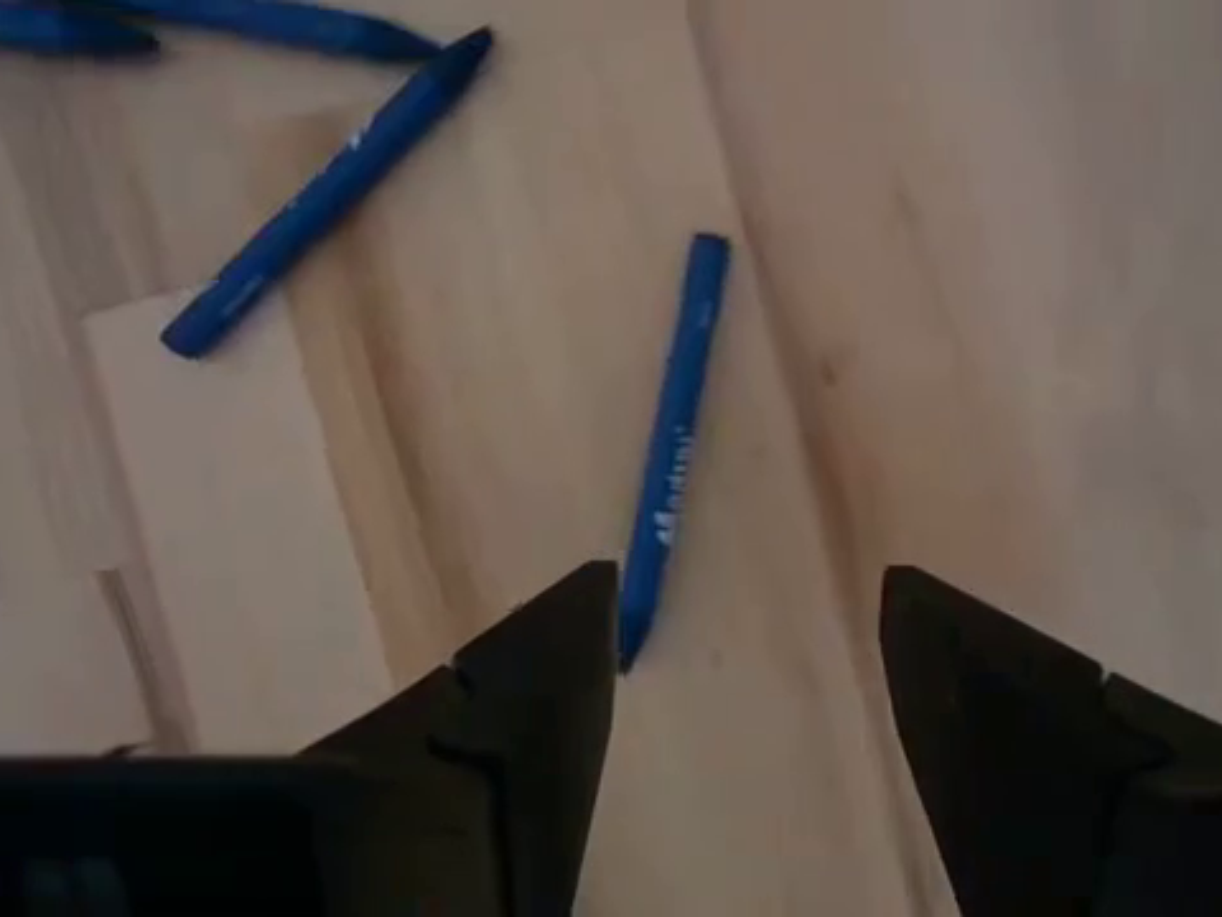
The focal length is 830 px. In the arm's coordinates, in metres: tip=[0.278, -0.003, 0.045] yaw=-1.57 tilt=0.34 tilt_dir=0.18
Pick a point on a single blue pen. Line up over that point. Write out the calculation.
Single blue pen: at (665, 452)
Where the gripper would land: (760, 556)
Offset right in the image ≈ -0.019 m
Offset up in the image ≈ 0.021 m
Image right, in the arm's axes = (cos(yaw), sin(yaw)) = (cos(-1.57), sin(-1.57)) = (0.001, -1.000)
Image up, in the arm's axes = (-sin(yaw), cos(yaw)) = (1.000, 0.001)
Move = offset right × image right + offset up × image up = -0.019 × (0.001, -1.000) + 0.021 × (1.000, 0.001) = (0.021, 0.019) m
Goal = tip + move = (0.278, -0.003) + (0.021, 0.019) = (0.299, 0.016) m
Length of the move = √(0.021² + 0.019²) = 0.028 m
Lined up before moving (within 0.02 m)? 0.028 ≥ 0.02, so no
